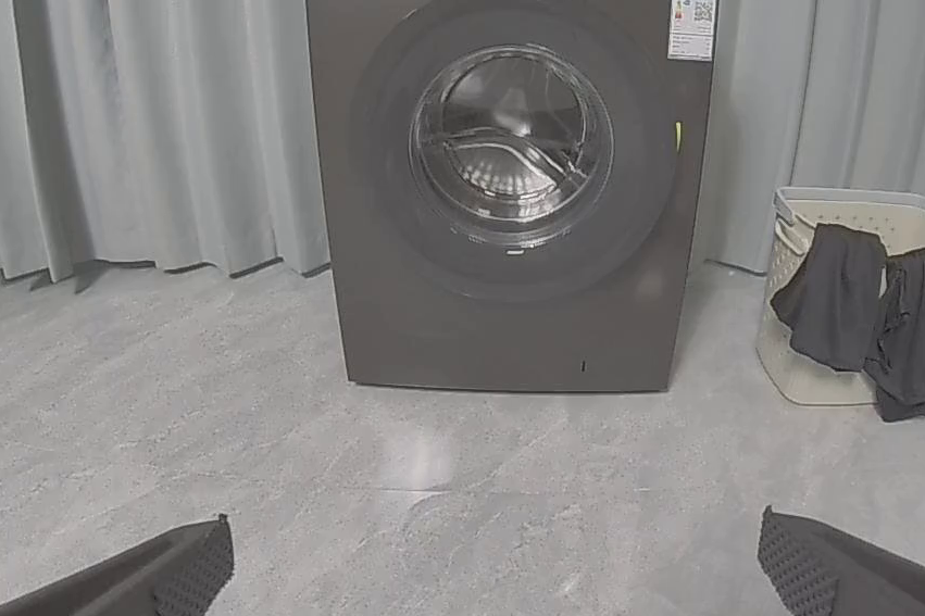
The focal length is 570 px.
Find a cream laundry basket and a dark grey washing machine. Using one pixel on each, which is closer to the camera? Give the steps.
Cream laundry basket: at (901, 217), depth ≈ 101.1 cm
Dark grey washing machine: at (510, 44), depth ≈ 74.1 cm
Comparison: 74.1 < 101.1
Answer: dark grey washing machine
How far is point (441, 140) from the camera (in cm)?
82.2
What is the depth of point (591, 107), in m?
0.783
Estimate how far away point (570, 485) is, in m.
0.814
